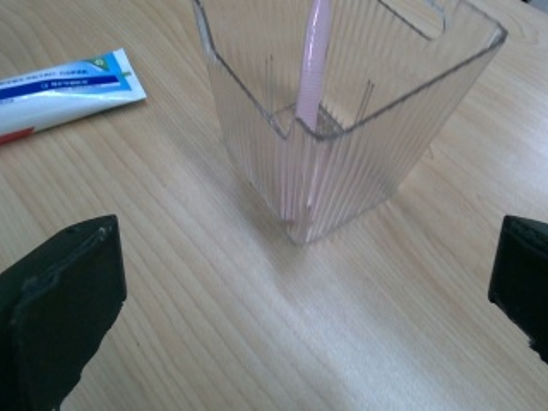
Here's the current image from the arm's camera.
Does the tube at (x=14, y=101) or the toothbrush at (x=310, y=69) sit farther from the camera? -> tube
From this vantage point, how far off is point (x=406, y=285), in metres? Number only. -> 0.212
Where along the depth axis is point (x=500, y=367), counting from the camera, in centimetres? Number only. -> 19.1
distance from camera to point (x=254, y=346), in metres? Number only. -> 0.194
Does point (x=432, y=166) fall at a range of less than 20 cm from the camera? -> no
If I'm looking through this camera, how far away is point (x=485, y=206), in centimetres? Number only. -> 23.8
